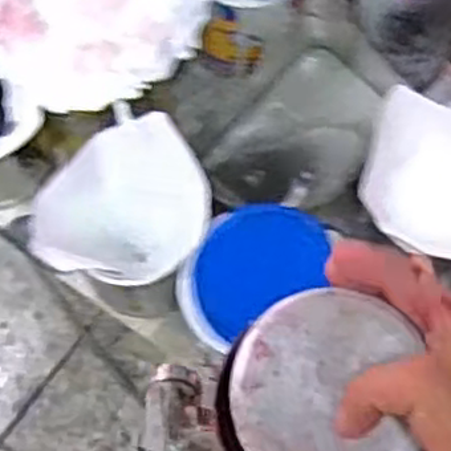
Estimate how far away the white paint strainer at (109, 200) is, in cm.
65.6
